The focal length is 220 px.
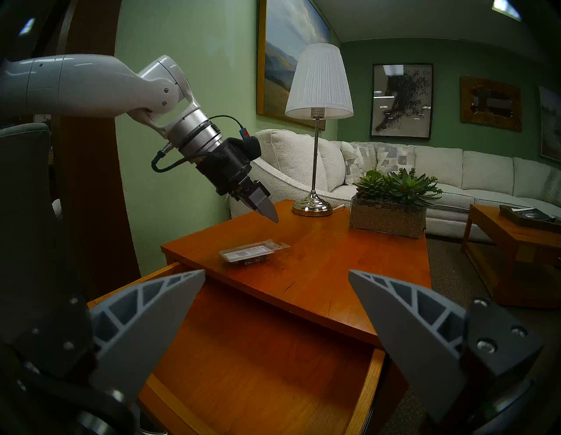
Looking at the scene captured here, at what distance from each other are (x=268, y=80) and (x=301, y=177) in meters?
0.717

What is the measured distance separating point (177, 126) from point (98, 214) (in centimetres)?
54.5

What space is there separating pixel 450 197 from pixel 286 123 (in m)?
1.683

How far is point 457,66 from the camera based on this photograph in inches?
84.74

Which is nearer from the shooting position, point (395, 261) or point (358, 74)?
point (395, 261)

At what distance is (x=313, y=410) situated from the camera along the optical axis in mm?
246

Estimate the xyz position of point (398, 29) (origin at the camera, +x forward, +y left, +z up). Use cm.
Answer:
(220.5, -156.6, 239.4)

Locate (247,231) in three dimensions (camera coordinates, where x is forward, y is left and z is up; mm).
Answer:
(600, 84, -45)

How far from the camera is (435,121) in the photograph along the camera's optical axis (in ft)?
8.246

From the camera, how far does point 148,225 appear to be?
0.833 m

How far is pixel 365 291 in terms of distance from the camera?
9.3cm

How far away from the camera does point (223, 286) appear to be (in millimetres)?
519

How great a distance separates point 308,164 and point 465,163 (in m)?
2.297

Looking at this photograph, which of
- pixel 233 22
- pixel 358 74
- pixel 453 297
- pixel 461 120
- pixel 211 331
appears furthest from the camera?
pixel 358 74

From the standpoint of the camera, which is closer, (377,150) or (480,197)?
(480,197)

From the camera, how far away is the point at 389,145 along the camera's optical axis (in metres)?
2.415

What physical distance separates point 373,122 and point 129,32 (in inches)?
120.56

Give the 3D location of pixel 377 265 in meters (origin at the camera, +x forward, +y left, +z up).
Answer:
(0.421, -0.204, -0.102)

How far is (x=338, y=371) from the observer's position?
11.93 inches

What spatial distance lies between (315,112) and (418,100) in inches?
110.81

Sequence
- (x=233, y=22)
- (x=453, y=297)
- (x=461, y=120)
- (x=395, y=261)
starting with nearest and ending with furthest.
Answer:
(x=395, y=261)
(x=233, y=22)
(x=453, y=297)
(x=461, y=120)

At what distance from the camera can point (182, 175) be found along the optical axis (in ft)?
3.093
